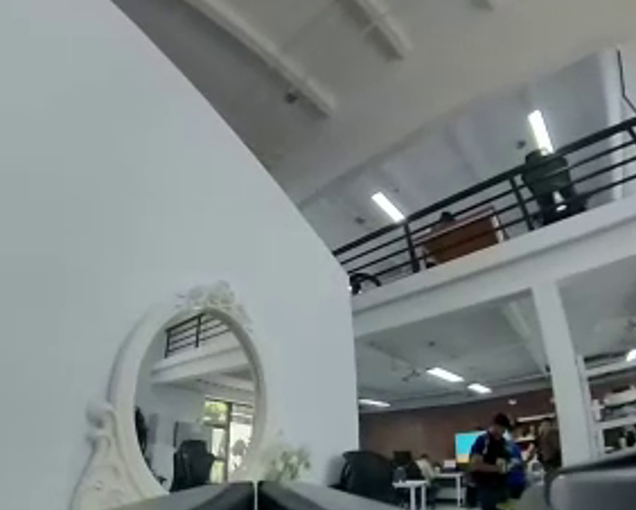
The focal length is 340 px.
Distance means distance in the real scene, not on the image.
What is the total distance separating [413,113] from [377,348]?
346.6 cm

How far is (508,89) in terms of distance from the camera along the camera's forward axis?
4.30m

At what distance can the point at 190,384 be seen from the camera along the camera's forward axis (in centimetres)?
89.4

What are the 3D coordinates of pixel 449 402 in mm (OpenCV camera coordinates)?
(2796, 2922, 6514)

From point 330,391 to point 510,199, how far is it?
3.48 metres

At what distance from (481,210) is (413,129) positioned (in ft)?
5.92

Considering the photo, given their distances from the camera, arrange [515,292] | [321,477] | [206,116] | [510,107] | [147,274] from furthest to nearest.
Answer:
[510,107] > [515,292] > [206,116] > [321,477] > [147,274]

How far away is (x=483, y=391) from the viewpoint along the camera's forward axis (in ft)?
20.79

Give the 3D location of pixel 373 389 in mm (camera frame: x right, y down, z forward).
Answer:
(1070, 2418, 5957)

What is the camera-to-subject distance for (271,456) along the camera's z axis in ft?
3.14

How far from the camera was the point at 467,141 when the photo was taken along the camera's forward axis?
5.37m

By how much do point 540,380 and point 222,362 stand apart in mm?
7007

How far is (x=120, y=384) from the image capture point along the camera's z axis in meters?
0.69

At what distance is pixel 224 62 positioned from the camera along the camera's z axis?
4.84m

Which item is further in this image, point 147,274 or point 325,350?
point 325,350

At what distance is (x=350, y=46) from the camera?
5.11 meters

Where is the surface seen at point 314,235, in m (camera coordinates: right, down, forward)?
(-0.016, -0.102, 1.807)

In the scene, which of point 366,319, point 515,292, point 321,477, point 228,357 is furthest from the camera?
point 366,319

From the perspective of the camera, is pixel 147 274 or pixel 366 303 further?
pixel 366 303

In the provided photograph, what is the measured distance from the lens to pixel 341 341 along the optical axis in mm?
1639

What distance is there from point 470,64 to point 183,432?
223.45 inches

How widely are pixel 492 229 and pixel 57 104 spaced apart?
12.529 feet

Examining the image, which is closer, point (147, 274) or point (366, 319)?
point (147, 274)
